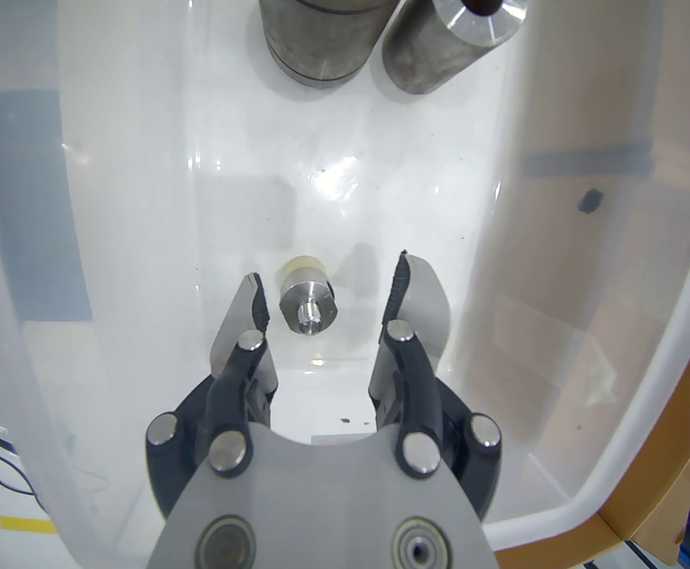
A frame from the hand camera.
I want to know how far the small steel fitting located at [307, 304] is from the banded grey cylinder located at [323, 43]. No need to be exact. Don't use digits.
ninety-five millimetres
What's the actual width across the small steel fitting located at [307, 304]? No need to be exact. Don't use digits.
twenty-four millimetres
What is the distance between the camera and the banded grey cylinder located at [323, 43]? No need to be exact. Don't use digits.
eighty-six millimetres
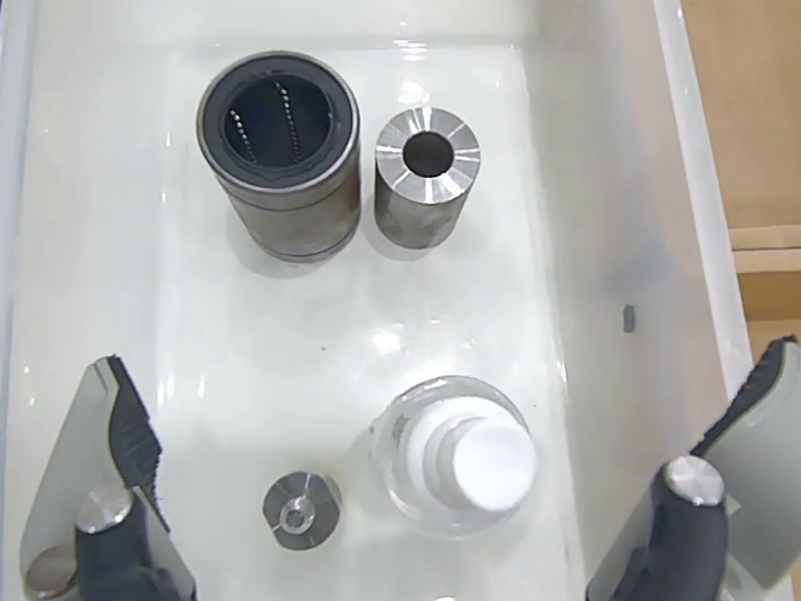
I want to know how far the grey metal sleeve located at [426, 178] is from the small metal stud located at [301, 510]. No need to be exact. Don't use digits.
one hundred nineteen millimetres
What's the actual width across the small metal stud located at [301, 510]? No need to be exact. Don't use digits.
twenty-three millimetres
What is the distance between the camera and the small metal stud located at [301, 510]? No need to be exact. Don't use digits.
one hundred sixty-seven millimetres
